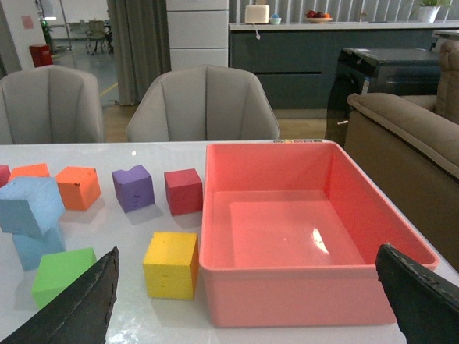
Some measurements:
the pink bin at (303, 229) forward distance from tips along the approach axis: 0.337 meters.
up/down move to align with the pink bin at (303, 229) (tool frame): Down: 0.254 meters.
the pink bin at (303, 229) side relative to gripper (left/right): Right.
